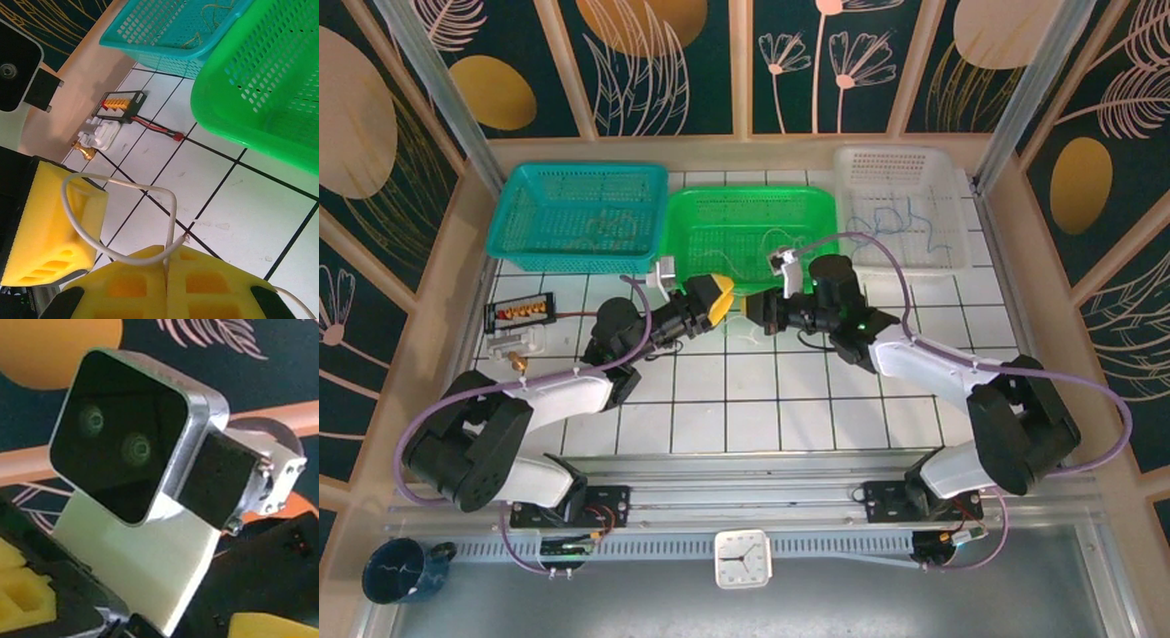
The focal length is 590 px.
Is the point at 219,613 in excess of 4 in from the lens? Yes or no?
Yes

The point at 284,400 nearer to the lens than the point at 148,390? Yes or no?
No

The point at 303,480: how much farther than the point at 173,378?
It's 23.6 in farther away.

